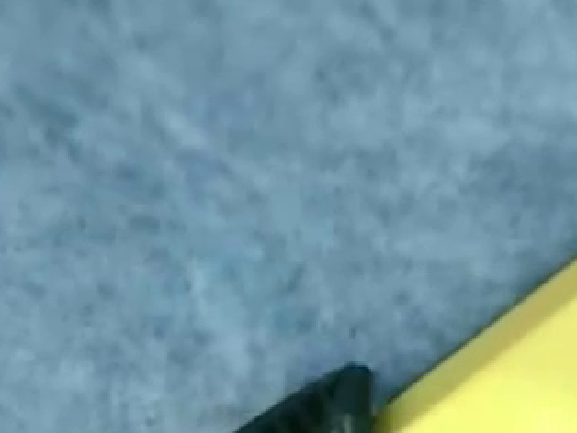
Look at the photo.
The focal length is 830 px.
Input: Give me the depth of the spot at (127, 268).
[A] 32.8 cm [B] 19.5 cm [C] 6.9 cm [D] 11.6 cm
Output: D
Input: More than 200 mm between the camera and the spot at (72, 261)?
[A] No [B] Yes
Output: A
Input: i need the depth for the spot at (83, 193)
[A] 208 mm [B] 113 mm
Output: B
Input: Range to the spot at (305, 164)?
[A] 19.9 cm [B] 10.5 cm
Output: B
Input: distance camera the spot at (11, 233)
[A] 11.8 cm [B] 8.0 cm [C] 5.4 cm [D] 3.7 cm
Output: A
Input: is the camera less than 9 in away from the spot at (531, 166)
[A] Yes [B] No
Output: A
